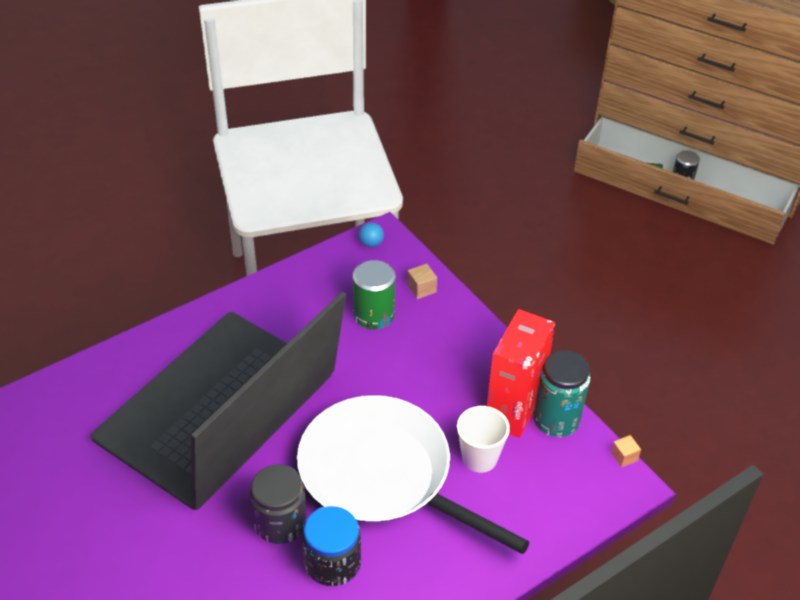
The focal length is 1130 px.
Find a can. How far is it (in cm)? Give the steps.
Position in the image: (374, 294)
Edges: (374, 260), (374, 329)
Apparent span = 329 - 260 = 69 px
Physical span: about 12.5 cm
Depth = focal length * physical span / apparent span = 1130 * 12.5 / 69 = 204.7 cm
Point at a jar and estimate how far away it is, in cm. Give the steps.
Position in the image: (278, 504)
Edges: (275, 465), (281, 543)
Apparent span = sqrt((281 - 275)^2 + (543 - 465)^2) = 78 px
Physical span: about 12.1 cm
Depth = focal length * physical span / apparent span = 1130 * 12.1 / 78 = 175.3 cm
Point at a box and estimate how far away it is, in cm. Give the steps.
Position in the image: (519, 369)
Edges: (504, 415), (532, 315)
Apparent span = sqrt((532 - 504)^2 + (415 - 315)^2) = 104 px
Physical span: about 17.1 cm
Depth = focal length * physical span / apparent span = 1130 * 17.1 / 104 = 185.8 cm
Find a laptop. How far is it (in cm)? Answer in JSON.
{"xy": [204, 387], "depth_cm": 191.3}
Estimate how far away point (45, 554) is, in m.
1.702
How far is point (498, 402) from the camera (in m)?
1.827
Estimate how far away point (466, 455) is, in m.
1.793
